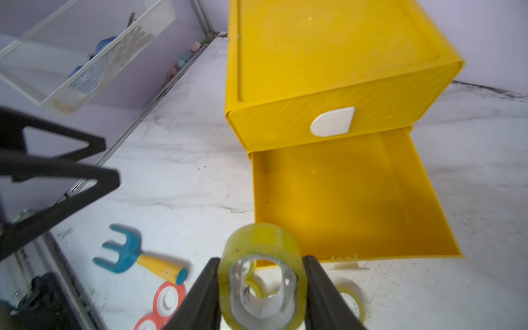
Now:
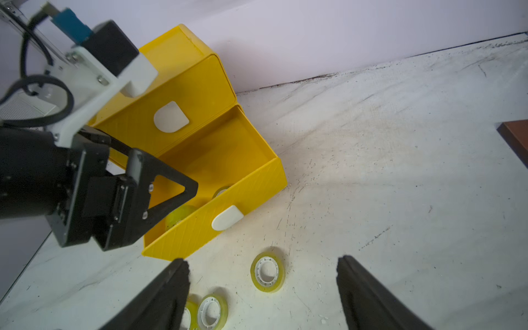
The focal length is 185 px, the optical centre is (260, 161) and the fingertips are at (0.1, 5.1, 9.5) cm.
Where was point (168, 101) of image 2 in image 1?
[348, 106]
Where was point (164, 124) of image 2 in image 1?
[320, 127]
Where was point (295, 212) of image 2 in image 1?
[391, 261]
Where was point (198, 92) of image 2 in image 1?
[389, 103]
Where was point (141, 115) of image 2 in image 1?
[303, 109]
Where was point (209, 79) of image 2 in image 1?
[416, 91]
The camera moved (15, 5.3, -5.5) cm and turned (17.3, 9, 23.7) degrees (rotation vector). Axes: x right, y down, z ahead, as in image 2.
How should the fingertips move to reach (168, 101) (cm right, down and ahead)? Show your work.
Same point in image 1: (348, 106)
Lens distortion: small
With the camera's turn undone = (348, 106) rotated by (-17.3, -9, -23.7) degrees = (296, 142)
Parallax in x = 296 - 168 = 128 px
Pixels from centre = 296 - 260 = 36 px
Depth = (focal length * move right - pixels from centre * move ahead) / parallax = (185 * 15 - 36 * (-5.5)) / 128 = (2775 - (-198)) / 128 = 2973 / 128 = 23.2 cm
Right of the camera: about -11.5 cm
Down from the camera: about -7.0 cm
Offset = (right, down, depth) - fingertips = (-11.5, -7.0, 23.2) - (0.1, 5.1, 9.5) = (-11.6, -12.1, 13.7) cm
If I closed now, would that point be between the fingertips? no
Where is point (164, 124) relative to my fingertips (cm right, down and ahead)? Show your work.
Same point in image 1: (320, 127)
Lens distortion: small
With the camera's turn undone = (320, 127) rotated by (-17.3, -9, -23.7) degrees = (282, 168)
Parallax in x = 282 - 164 = 118 px
Pixels from centre = 282 - 260 = 22 px
Depth = (focal length * move right - pixels from centre * move ahead) / parallax = (185 * 15 - 22 * (-5.5)) / 118 = (2775 - (-121)) / 118 = 2896 / 118 = 24.5 cm
Right of the camera: about -12.7 cm
Down from the camera: about -4.5 cm
Offset = (right, down, depth) - fingertips = (-12.7, -4.5, 24.5) - (0.1, 5.1, 9.5) = (-12.8, -9.6, 15.0) cm
If I closed now, would that point be between the fingertips? no
